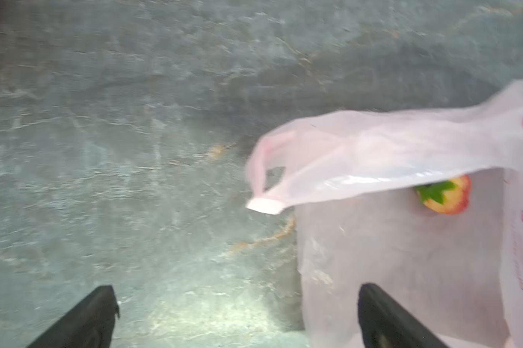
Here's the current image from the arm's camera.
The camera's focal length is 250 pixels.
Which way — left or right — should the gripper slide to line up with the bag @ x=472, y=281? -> Right
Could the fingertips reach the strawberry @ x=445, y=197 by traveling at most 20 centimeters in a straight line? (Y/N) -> N
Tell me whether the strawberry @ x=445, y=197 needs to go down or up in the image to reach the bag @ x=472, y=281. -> Down
